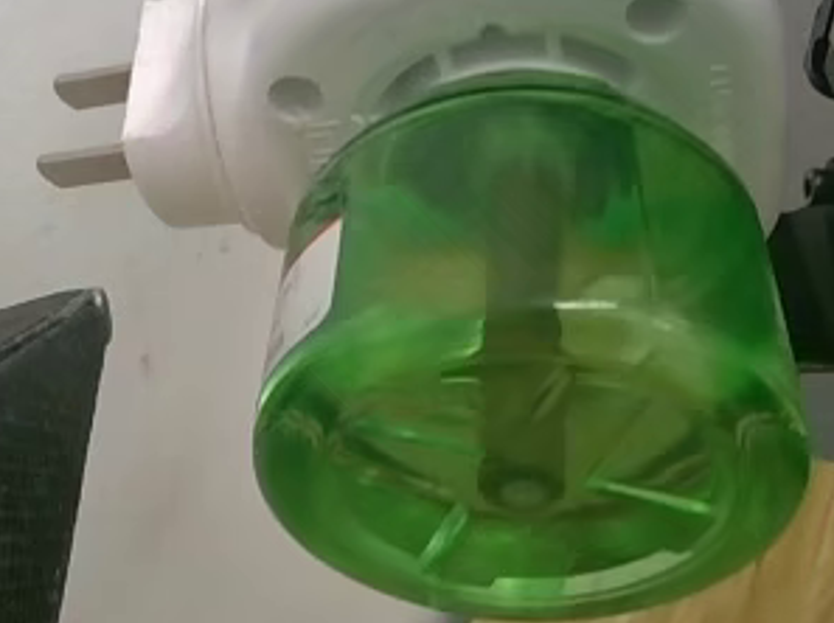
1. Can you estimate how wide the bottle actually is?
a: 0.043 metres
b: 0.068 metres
a: 0.043 metres
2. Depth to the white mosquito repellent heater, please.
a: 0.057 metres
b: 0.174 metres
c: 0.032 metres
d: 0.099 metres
d: 0.099 metres
